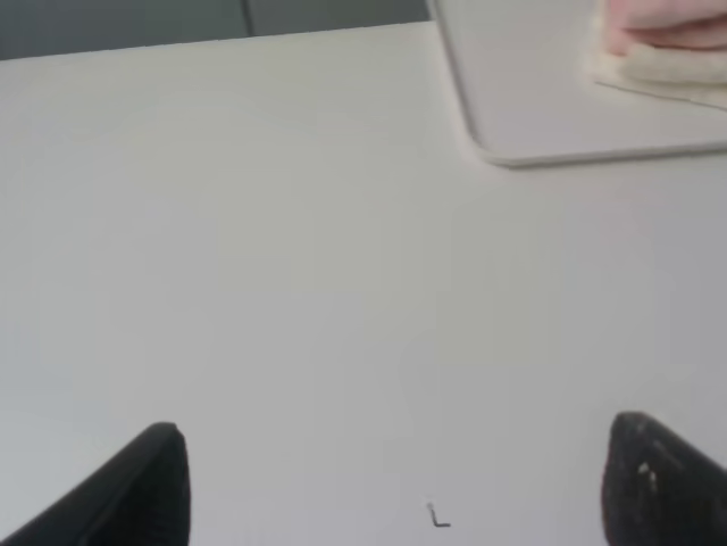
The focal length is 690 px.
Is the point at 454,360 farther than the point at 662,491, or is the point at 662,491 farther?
the point at 454,360

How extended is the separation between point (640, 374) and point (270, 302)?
0.775 feet

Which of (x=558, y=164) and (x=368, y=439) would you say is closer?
(x=368, y=439)

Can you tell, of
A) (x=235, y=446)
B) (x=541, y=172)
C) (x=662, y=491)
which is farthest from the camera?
(x=541, y=172)

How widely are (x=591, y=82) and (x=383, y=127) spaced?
0.187 m

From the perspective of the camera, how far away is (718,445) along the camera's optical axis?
392 mm

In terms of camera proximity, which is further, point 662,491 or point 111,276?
point 111,276

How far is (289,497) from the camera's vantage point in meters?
0.377

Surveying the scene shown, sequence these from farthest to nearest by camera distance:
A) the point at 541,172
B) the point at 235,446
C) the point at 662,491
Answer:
the point at 541,172, the point at 235,446, the point at 662,491

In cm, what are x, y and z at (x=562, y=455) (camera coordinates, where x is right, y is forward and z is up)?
(11.3, 38.9, -10.4)

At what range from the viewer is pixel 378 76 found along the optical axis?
61.8 cm

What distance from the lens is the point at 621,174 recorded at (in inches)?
20.95

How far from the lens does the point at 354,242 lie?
0.494 m

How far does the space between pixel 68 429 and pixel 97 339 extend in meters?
0.062

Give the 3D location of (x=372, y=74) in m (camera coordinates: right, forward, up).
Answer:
(0.009, 0.620, 0.175)

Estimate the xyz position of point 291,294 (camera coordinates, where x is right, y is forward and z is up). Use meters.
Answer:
(-0.047, 0.466, -0.016)

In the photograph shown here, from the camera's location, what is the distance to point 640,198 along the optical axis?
1.691ft

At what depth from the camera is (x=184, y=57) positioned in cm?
64.1

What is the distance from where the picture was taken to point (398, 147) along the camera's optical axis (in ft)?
1.832

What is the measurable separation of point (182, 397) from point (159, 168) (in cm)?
20.9

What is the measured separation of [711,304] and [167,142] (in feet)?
1.382

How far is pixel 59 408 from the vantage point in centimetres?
41.5

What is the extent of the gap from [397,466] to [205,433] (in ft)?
0.369
